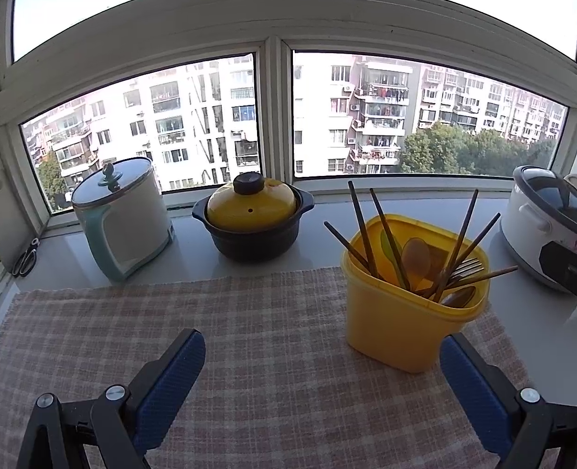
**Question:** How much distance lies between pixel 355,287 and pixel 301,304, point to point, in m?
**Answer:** 0.149

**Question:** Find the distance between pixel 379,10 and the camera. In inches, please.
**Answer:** 14.2

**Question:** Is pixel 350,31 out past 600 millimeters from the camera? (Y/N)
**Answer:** N

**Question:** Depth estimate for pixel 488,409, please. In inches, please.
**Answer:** 2.2

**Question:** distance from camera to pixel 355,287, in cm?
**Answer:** 25.5

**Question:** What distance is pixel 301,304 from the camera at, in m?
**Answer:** 0.390

